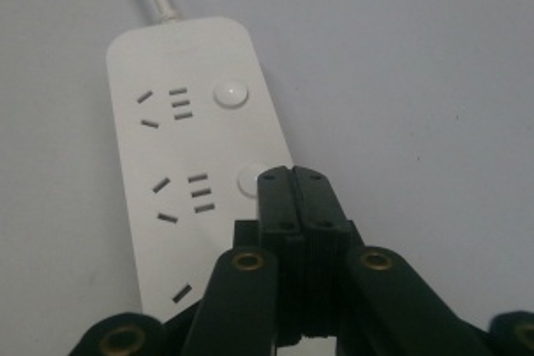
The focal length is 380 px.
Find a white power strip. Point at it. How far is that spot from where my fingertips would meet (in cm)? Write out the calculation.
Where the fingertips would meet: pixel (278, 196), depth ≈ 11.2 cm
White power strip: pixel (192, 140), depth ≈ 15.7 cm
Forward = object depth − fingertip depth = 15.7 − 11.2 = 4.5 cm
Right of the fingertips ≈ -3.1 cm
Down from the fingertips ≈ -2.0 cm
Distance = √(forward² + right² + down²) = √(4.5² + (-3.1)² + (-2.0)²) = 5.8 cm
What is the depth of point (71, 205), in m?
0.175
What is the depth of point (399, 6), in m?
0.242
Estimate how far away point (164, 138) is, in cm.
15.7
